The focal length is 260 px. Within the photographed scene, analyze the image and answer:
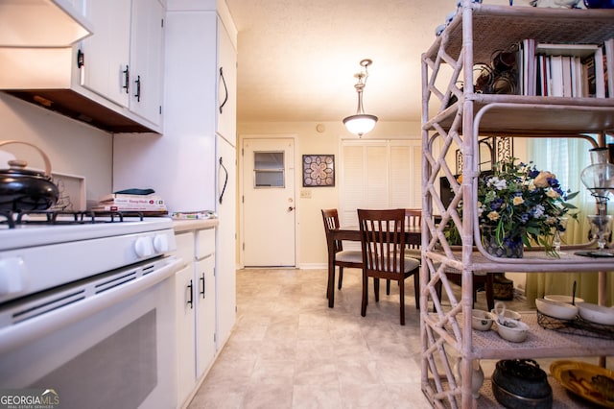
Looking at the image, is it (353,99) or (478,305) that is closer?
(478,305)

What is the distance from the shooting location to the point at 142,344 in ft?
2.69

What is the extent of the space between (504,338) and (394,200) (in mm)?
3353

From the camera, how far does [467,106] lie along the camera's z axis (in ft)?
3.29

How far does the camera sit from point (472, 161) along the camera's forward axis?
0.99 metres

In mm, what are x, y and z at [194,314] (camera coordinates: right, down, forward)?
(-571, 557, 1331)

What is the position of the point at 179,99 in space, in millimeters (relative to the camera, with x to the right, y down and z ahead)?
(-796, -658, 1646)

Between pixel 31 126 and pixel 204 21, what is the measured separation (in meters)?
1.10

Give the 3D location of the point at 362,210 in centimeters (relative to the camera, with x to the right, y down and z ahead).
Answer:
(49, 6, 233)

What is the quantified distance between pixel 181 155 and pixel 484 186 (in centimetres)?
166

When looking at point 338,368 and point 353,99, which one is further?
point 353,99

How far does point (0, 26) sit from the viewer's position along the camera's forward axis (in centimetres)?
93

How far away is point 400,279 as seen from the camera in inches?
88.0

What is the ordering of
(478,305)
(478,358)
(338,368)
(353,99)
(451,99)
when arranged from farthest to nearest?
(353,99), (478,305), (338,368), (451,99), (478,358)

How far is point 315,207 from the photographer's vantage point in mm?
4332

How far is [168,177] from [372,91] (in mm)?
2629

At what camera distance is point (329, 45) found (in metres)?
2.27

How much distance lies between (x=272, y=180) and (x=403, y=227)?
2.62 metres

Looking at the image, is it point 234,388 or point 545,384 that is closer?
point 545,384

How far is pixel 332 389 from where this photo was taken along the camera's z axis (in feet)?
4.65

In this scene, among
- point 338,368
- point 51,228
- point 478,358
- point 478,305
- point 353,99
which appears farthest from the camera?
point 353,99

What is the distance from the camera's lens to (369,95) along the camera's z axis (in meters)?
3.36

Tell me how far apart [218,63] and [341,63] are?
1363 millimetres
